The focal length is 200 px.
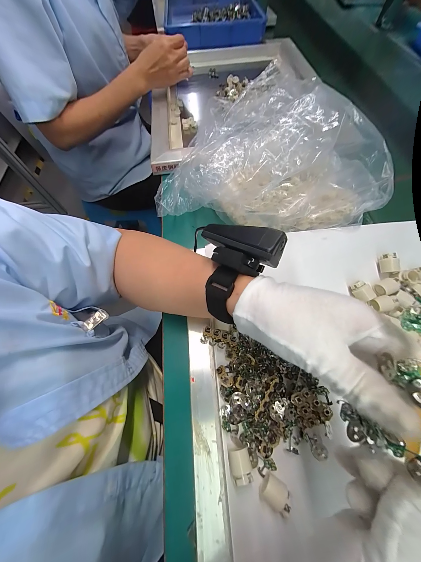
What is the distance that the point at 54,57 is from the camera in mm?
358

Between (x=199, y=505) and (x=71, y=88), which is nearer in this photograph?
(x=199, y=505)

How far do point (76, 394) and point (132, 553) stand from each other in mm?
206

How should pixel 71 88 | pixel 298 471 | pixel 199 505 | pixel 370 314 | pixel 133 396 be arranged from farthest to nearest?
pixel 71 88 > pixel 133 396 > pixel 298 471 > pixel 199 505 > pixel 370 314

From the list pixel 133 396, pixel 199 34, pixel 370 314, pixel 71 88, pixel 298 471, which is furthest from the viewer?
pixel 199 34

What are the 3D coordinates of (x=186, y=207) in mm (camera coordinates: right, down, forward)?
(-37, -115, 314)

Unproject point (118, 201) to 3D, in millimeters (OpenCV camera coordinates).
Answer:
(-292, -252, 635)

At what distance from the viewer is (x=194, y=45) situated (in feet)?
1.92

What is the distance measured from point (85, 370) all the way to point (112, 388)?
36 millimetres

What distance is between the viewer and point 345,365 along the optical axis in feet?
0.38

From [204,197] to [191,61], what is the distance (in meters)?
0.62

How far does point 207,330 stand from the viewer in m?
0.24

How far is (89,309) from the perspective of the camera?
0.772ft

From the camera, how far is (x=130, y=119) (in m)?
0.58

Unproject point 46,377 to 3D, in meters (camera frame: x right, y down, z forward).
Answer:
(-0.129, 0.076, 0.157)

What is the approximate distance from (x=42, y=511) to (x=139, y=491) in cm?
13.4

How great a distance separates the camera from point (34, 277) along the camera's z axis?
0.613ft

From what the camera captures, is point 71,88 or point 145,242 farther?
point 71,88

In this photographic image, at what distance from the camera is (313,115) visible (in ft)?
0.90

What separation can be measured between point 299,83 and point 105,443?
0.56 meters

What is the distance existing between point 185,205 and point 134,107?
20.09 inches

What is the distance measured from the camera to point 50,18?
33.9 centimetres

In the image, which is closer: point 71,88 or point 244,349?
point 244,349
